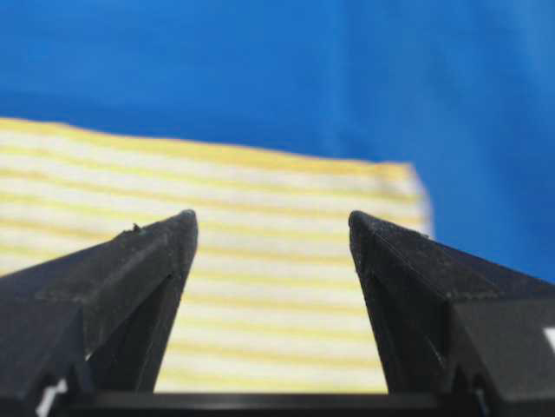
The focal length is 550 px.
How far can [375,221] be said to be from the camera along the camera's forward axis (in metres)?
0.149

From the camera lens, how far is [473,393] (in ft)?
0.272

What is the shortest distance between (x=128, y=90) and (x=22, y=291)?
225 millimetres

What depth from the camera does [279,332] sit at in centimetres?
26.7

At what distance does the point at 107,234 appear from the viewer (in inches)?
10.77

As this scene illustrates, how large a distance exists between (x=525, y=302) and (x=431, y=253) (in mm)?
31

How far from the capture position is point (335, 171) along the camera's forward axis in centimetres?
30.3

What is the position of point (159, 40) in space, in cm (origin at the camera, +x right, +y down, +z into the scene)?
(-6.3, -9.5, 31.8)

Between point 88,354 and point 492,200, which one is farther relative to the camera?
point 492,200

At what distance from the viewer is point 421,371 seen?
0.124m

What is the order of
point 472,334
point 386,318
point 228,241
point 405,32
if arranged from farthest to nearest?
point 405,32
point 228,241
point 386,318
point 472,334

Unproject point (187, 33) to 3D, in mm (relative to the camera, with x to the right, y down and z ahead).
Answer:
(-47, -100, 322)

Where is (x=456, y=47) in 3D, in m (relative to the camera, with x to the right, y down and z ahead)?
(0.119, -0.099, 0.346)

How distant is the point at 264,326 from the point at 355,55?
0.171 metres

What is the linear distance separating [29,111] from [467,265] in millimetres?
255

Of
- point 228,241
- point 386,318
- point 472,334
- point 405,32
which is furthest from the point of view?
point 405,32

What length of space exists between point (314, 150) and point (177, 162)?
0.075m

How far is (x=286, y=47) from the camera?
1.076 feet

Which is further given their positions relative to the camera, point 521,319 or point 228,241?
point 228,241

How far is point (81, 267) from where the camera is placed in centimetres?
10.9

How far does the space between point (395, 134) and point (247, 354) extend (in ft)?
0.490

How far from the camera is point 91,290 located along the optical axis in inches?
3.83
